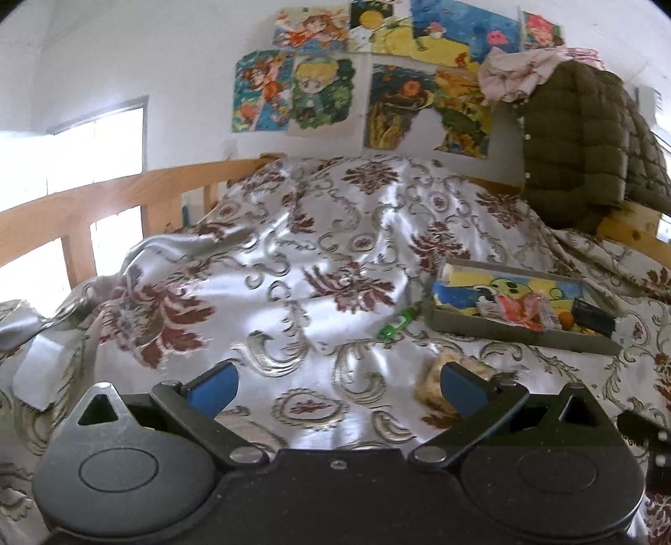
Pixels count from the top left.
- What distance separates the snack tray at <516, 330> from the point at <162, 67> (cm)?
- 168.7cm.
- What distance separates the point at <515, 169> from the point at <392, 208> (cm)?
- 83.4cm.
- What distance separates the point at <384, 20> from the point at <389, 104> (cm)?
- 39.7cm.
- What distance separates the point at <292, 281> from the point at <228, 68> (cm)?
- 119.8cm.
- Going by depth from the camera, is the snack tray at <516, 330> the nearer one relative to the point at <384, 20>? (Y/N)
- Y.
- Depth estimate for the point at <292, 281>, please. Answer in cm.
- 43.9cm.
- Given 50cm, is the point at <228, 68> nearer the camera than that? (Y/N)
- N.
